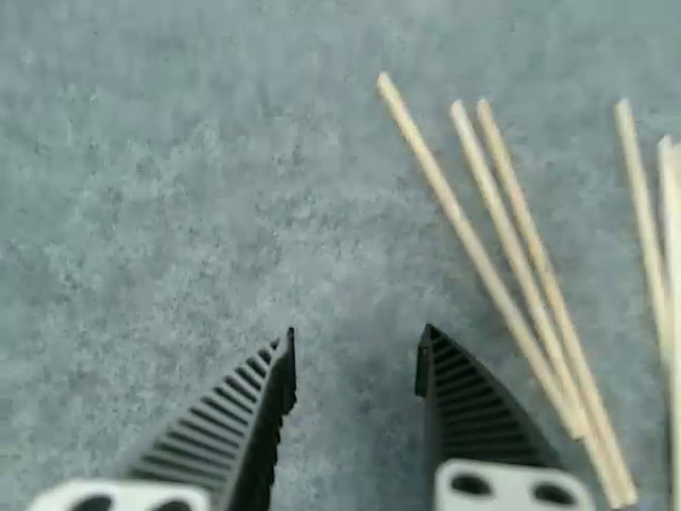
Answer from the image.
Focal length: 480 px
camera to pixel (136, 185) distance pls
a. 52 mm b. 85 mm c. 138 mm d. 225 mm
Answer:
d.
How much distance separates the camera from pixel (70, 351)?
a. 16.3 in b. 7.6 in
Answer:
b.
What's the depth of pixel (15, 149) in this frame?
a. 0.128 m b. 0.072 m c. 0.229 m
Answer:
c.
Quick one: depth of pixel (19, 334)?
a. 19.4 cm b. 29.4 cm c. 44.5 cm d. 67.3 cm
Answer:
a.
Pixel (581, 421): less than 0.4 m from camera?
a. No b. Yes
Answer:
b.
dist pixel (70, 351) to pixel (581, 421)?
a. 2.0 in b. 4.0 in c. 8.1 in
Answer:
c.
